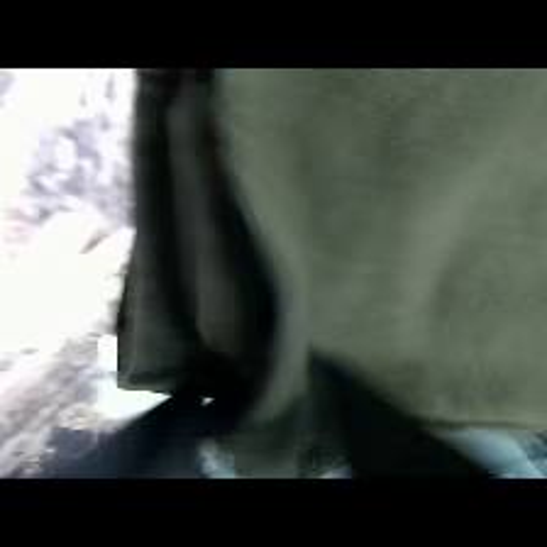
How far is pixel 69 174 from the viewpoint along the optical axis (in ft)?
0.53

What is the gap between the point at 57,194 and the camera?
0.16 m

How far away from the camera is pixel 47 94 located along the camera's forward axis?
15.1cm

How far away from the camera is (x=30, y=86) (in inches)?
5.89

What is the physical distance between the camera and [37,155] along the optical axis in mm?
156

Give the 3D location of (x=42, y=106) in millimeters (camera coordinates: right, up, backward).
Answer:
(-55, 46, -152)

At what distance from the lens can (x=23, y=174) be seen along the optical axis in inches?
6.17

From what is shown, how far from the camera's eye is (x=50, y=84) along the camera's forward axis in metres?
0.15

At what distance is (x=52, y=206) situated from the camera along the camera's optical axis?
16.3cm

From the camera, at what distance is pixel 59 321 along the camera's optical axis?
0.18 metres
